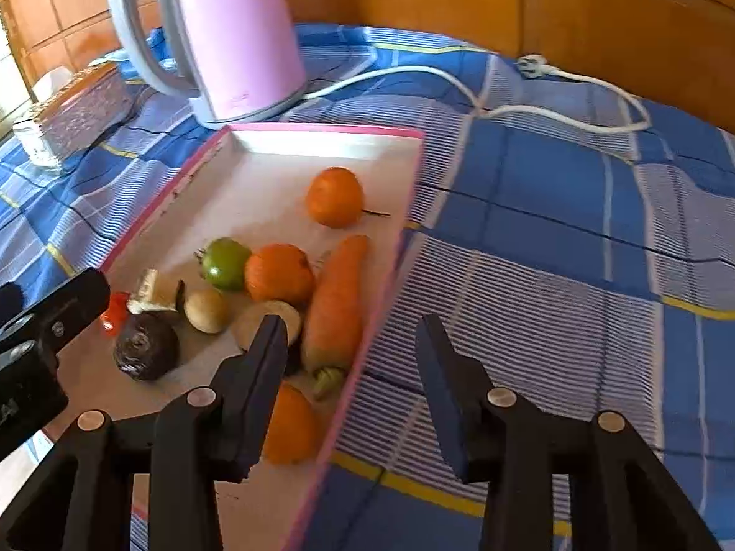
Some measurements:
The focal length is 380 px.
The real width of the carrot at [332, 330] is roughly 2.7 centimeters.
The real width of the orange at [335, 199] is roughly 3.8 centimeters.
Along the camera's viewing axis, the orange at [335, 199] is 24.5 centimeters out.
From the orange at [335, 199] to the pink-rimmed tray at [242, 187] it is 10.6 centimeters.
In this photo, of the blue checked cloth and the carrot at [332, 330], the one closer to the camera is the carrot.
